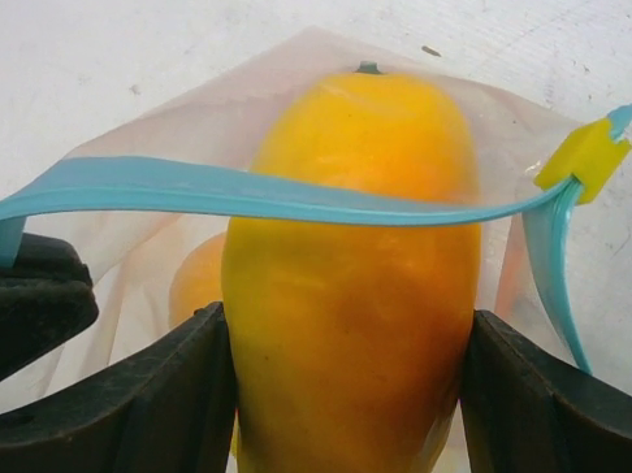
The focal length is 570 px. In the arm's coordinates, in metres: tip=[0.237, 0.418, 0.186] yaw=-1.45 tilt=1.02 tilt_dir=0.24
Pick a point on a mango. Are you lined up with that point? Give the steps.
Mango: pixel (353, 313)
Where the gripper would land, going straight down: (348, 316)
Offset right in the image ~ 0.009 m
Offset up in the image ~ 0.000 m
Image right, in the arm's axes = (cos(yaw), sin(yaw)) = (cos(-1.45), sin(-1.45)) = (0.121, -0.993)
Image up, in the arm's axes = (-sin(yaw), cos(yaw)) = (0.993, 0.121)
Move = offset right * image right + offset up * image up = 0.009 * (0.121, -0.993) + 0.000 * (0.993, 0.121) = (0.001, -0.009) m
Goal = tip + move = (0.237, 0.418) + (0.001, -0.009) = (0.238, 0.409) m
Distance to move = sqrt(0.001**2 + (-0.009)**2) = 0.009 m
Lined up (within 0.02 m)? 0.009 < 0.02, so yes
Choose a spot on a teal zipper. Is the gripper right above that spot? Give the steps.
Teal zipper: pixel (243, 191)
Where the gripper would land, going straight down: (348, 316)
Offset right in the image ~ -0.005 m
Offset up in the image ~ 0.020 m
Image right, in the arm's axes = (cos(yaw), sin(yaw)) = (cos(-1.45), sin(-1.45)) = (0.121, -0.993)
Image up, in the arm's axes = (-sin(yaw), cos(yaw)) = (0.993, 0.121)
Move = offset right * image right + offset up * image up = -0.005 * (0.121, -0.993) + 0.020 * (0.993, 0.121) = (0.019, 0.007) m
Goal = tip + move = (0.237, 0.418) + (0.019, 0.007) = (0.256, 0.425) m
Distance to move = sqrt(0.019**2 + 0.007**2) = 0.02025 m
Lined up (within 0.02 m)? 0.02025 >= 0.02, so no
